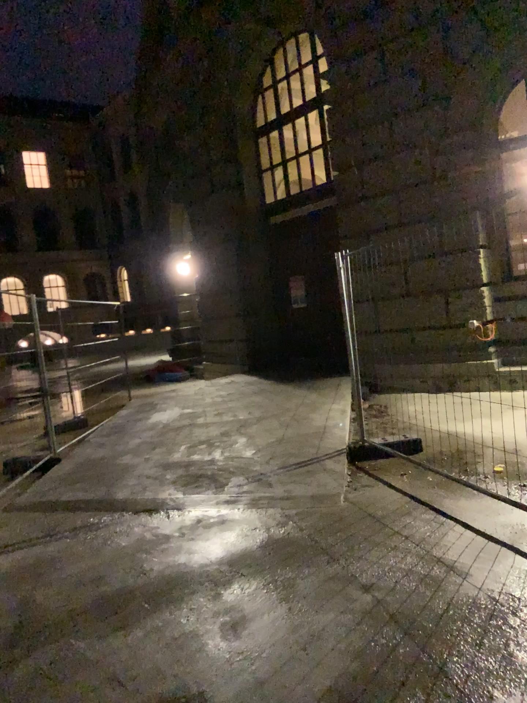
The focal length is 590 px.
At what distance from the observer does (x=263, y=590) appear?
9.79 feet

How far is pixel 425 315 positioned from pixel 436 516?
1388 mm

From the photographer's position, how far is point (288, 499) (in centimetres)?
440

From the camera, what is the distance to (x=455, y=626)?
249cm

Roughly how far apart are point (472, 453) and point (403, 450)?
0.75 meters

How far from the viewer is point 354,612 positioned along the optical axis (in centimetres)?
268

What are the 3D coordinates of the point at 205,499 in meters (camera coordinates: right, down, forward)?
(-0.44, 1.22, 4.58)

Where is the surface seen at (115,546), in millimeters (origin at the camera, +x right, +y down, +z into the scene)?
(-963, 1327, 3836)

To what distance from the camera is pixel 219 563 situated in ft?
11.1

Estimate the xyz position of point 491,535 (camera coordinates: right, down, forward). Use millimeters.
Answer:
(1325, 1108, 3387)

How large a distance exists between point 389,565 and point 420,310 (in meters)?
1.90

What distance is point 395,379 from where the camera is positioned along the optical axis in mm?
4781

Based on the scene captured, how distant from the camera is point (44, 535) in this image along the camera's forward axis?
4.20 m

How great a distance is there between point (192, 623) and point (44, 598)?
3.19ft

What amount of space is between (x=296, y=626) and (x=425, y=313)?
2414mm

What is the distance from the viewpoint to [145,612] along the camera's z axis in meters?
2.89

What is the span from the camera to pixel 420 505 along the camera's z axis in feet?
13.1
